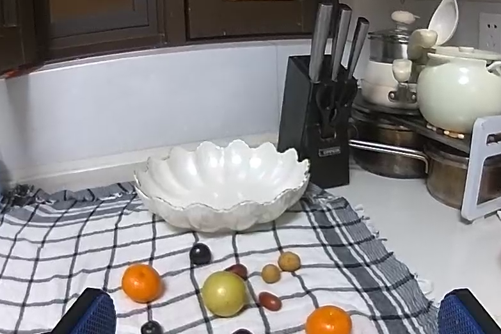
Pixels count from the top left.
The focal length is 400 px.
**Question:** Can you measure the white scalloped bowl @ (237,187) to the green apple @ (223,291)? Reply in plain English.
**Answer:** The vector from the white scalloped bowl @ (237,187) to the green apple @ (223,291) has a length of 32.8 cm.

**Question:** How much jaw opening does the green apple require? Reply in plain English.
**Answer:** Width-wise, the green apple comes in at 4.7 cm.

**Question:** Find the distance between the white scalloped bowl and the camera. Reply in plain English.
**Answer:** Along the camera's viewing axis, the white scalloped bowl is 70.2 cm out.

